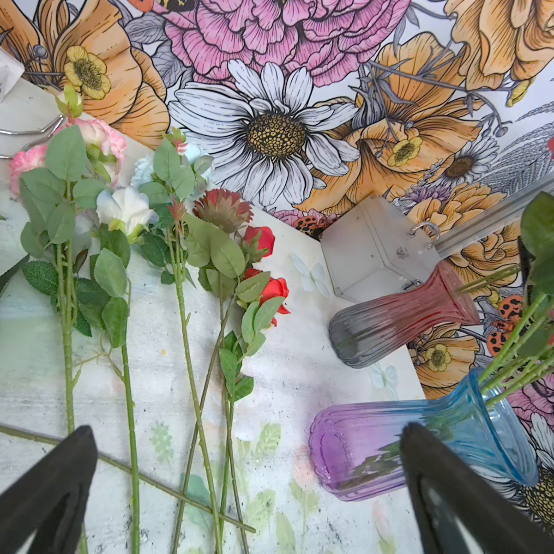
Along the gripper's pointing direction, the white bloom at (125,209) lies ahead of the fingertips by 27 cm.
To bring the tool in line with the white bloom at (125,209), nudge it left.
